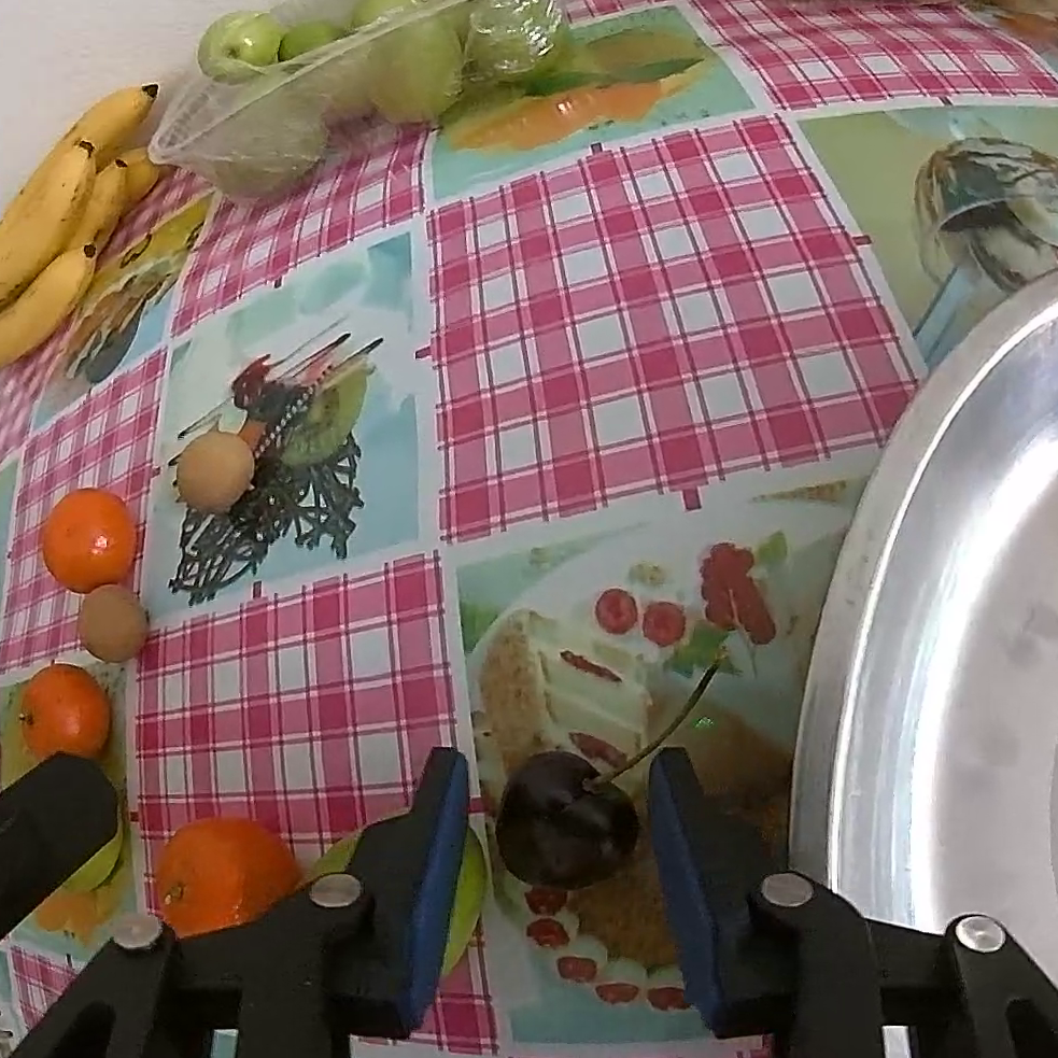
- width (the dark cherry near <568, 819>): 2.8 cm
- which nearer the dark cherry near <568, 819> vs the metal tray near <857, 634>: The metal tray
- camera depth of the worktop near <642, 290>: 16.2 cm
